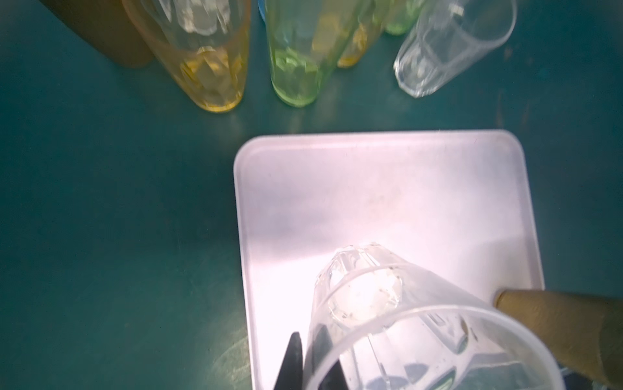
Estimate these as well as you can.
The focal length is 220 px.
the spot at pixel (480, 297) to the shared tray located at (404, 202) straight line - 6.0 in
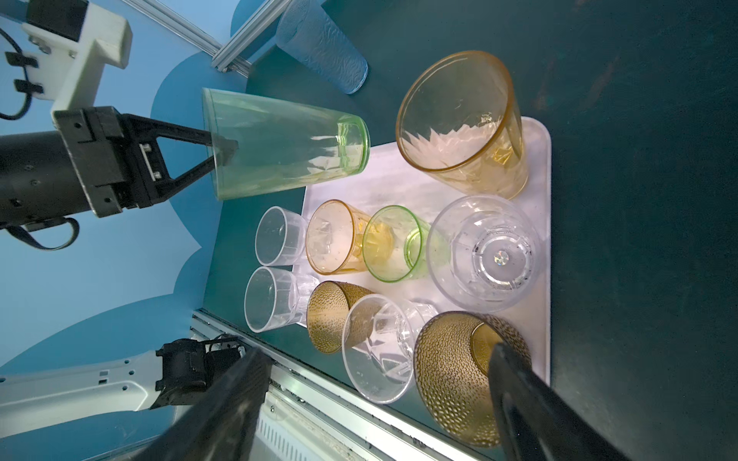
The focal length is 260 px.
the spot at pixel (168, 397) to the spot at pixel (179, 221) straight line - 18.1 in
